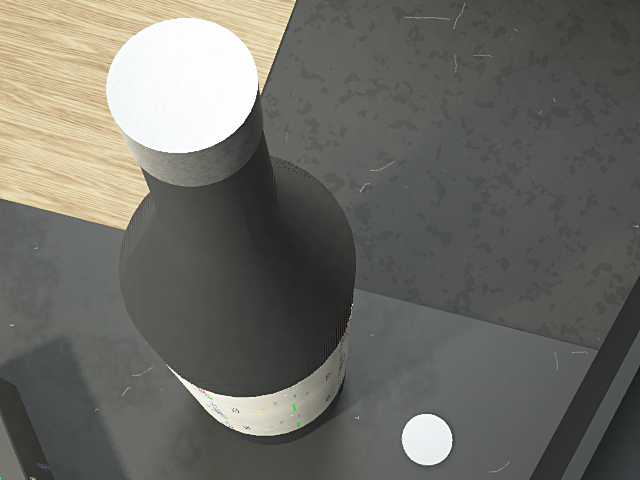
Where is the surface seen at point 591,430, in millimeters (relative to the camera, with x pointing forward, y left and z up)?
(376, -114, -80)

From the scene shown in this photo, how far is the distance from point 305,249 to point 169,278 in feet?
0.127

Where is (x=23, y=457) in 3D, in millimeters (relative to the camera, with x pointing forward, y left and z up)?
(409, 136, -100)

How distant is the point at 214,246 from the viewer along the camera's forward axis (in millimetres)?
224

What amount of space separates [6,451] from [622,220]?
336 millimetres

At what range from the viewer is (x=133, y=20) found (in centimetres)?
145.2

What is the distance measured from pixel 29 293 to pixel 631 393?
0.317 metres

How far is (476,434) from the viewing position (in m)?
0.450

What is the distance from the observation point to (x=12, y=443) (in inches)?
15.91

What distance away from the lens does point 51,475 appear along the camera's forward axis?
0.442m

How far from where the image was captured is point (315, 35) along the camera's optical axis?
0.528 meters

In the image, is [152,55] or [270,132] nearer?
[152,55]

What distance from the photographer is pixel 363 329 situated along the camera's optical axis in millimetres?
468

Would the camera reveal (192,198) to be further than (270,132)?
No

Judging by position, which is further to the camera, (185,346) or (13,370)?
(13,370)

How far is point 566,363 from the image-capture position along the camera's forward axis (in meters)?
0.461

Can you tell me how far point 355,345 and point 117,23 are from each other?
3.677 feet

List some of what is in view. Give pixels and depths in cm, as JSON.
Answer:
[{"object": "coin", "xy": [427, 439], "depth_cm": 44.7}]
